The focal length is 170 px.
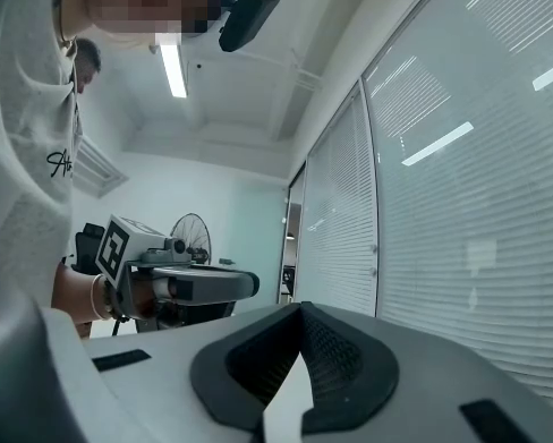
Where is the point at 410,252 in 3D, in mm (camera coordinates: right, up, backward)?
(441, -102, -462)

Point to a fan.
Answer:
(190,237)

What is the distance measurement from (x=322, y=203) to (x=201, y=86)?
235.2 centimetres

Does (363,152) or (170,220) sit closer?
(363,152)

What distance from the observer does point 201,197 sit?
2374 millimetres

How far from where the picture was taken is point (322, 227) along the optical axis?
1.199m

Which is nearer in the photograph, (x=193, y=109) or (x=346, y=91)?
(x=346, y=91)

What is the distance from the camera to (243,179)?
252.4 centimetres

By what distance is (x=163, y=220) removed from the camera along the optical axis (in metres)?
2.236

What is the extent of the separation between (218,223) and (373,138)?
2.110 m

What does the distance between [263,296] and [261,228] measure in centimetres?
95.2

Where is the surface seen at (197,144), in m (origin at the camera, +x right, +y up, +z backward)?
(-1.252, 1.193, -2.524)

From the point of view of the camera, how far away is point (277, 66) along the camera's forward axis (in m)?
1.649

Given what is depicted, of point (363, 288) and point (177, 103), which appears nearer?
point (363, 288)

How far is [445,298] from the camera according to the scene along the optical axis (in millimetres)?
306

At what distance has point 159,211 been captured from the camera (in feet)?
7.369

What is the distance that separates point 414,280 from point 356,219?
1.399 ft

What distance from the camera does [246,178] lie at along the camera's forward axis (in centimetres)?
253.6
